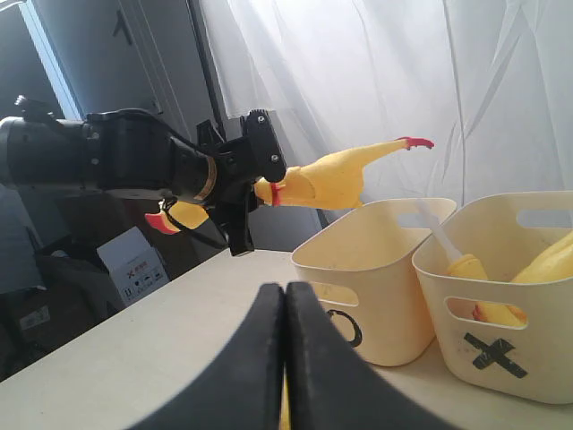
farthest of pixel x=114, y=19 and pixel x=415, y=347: pixel x=114, y=19
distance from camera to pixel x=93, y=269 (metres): 1.69
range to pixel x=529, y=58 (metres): 0.69
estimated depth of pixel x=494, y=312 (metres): 0.45
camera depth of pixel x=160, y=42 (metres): 1.76
